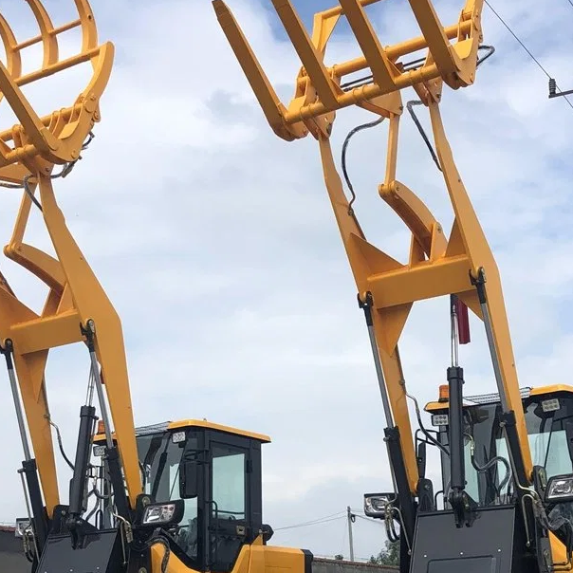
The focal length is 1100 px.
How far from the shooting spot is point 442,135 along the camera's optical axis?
388 inches

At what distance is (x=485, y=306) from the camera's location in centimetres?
931

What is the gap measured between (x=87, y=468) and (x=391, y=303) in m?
3.50

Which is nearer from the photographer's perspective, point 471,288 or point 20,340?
point 471,288

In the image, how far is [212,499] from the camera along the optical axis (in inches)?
447

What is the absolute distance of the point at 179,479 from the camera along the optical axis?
11.3m

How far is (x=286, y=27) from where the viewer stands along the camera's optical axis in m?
9.62

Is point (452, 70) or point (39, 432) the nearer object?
point (452, 70)

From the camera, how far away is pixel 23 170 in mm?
11523

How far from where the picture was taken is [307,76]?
10.1 meters

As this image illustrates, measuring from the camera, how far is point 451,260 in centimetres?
954

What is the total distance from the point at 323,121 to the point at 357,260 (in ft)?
4.39

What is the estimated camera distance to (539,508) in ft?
29.2

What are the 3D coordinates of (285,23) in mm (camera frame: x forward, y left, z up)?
(9609, 10, 2277)

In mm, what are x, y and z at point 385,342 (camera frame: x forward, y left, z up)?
(10014, -902, -513)

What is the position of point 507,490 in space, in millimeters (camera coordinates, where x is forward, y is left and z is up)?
(9841, -1984, -1839)

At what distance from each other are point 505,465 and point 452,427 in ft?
3.01

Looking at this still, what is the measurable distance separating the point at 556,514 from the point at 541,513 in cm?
101

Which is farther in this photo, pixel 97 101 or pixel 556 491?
pixel 97 101

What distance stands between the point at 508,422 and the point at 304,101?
11.6 ft

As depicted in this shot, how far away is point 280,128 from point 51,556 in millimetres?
4644
